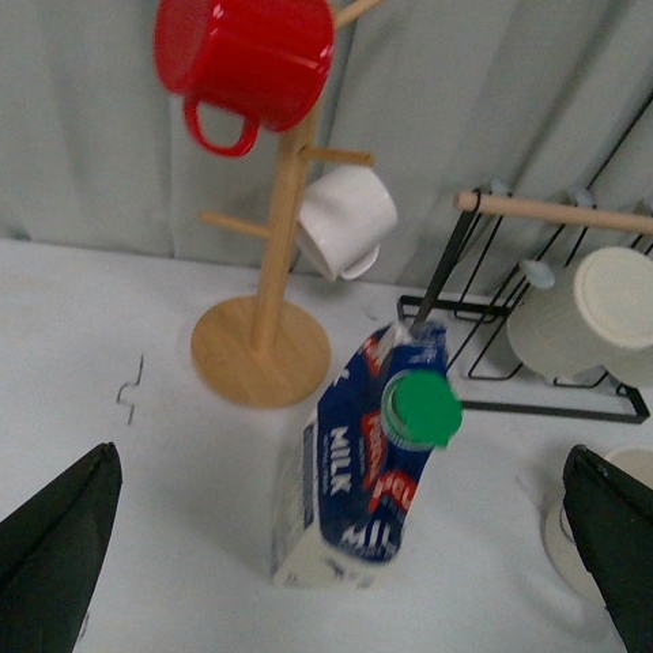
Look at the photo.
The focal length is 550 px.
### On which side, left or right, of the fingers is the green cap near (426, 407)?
Right.

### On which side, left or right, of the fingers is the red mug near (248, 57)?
Left.

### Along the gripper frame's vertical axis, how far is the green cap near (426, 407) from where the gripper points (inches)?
2.6 inches down.

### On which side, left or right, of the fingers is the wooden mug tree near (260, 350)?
Left.

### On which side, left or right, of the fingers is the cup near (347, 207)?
Right.

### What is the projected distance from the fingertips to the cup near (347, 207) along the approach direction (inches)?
~12.1 inches.

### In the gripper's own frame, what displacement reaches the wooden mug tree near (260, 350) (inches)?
1.1 inches to the left; 7.1 inches down; 13.0 inches forward.

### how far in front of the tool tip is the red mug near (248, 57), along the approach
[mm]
~211 millimetres.

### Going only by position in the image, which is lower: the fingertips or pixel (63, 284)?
The fingertips.

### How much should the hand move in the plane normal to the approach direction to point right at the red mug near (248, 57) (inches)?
1.0 inches to the left; 2.2 inches up.

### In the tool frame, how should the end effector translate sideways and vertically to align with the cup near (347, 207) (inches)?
1.5 inches to the right; 1.8 inches down.

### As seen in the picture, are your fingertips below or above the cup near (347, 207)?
Below.

